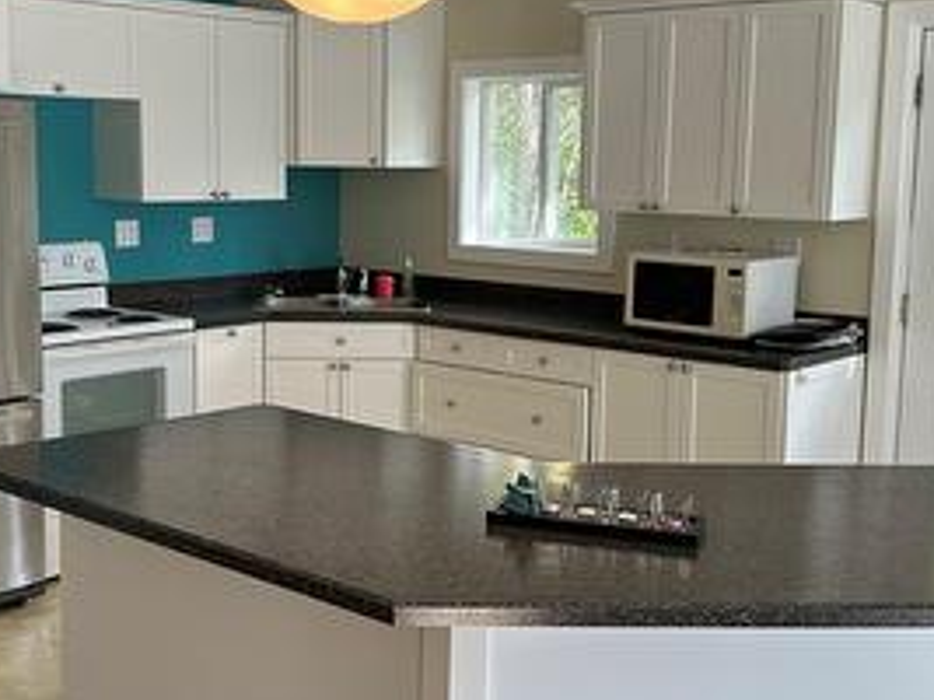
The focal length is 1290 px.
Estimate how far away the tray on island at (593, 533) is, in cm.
201.8
